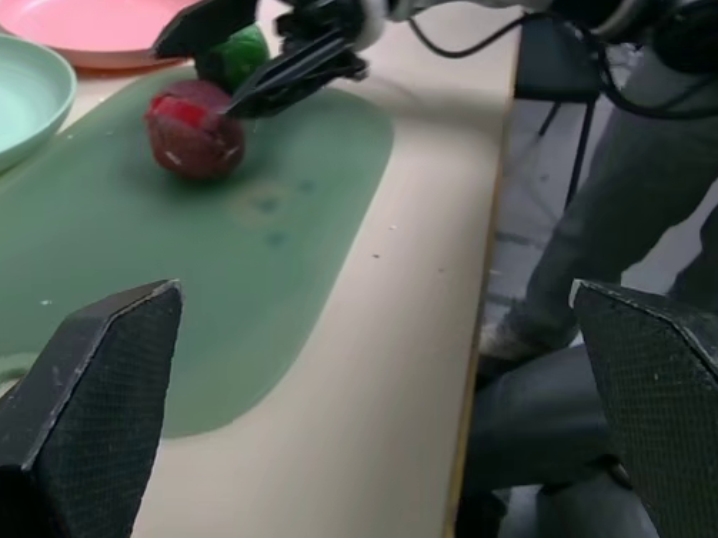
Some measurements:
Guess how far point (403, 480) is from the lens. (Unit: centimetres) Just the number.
22.0
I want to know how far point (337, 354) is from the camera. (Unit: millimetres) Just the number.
258
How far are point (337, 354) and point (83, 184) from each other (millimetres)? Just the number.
184
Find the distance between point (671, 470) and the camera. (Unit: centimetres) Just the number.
7.8
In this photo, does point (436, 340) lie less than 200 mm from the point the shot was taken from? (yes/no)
no
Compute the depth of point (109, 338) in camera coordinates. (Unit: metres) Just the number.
0.070
